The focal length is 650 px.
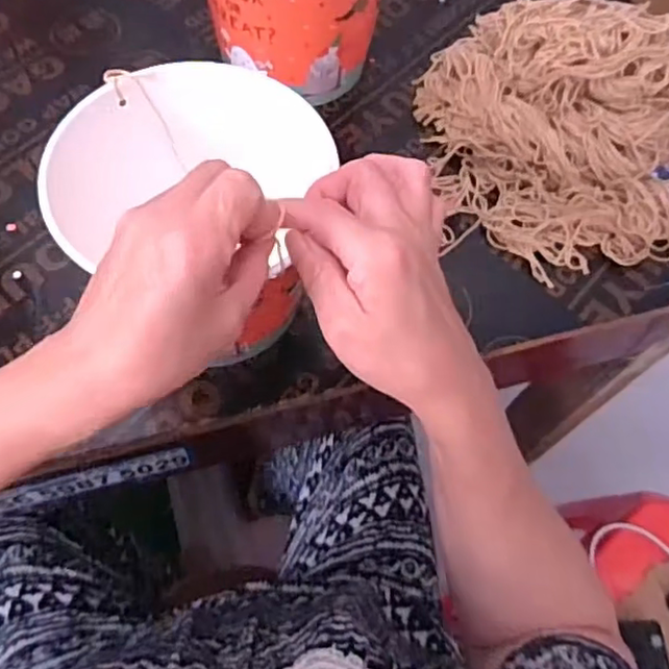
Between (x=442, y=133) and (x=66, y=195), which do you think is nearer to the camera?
(x=66, y=195)

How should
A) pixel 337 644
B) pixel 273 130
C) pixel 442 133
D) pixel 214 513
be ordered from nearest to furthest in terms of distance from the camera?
pixel 337 644 < pixel 273 130 < pixel 442 133 < pixel 214 513

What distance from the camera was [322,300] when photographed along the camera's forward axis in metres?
0.317

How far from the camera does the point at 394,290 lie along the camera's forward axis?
0.983 ft

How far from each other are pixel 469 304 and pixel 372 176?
0.617 ft

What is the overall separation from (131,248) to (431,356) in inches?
5.67

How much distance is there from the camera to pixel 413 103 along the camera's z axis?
570 millimetres

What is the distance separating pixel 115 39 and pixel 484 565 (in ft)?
1.767

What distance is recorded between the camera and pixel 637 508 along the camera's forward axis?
2.648 ft

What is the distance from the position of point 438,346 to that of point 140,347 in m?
0.136

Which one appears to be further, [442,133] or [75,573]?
[75,573]

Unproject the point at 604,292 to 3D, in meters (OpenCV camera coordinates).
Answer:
(0.205, -0.033, 0.501)

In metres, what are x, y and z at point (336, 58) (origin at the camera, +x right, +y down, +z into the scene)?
(0.001, -0.225, 0.518)

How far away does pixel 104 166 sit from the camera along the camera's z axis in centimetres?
36.7

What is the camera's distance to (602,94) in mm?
506

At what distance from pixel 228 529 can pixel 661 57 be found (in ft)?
3.211

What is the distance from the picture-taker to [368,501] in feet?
2.121

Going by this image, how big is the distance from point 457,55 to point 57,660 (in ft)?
2.122

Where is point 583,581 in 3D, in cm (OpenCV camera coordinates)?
(14.4, 14.3, 39.1)

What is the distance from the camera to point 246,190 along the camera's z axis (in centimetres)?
27.7

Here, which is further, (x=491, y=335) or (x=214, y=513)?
(x=214, y=513)

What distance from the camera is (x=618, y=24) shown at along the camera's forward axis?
0.488 m

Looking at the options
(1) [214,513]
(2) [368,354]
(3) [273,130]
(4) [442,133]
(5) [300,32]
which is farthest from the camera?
(1) [214,513]
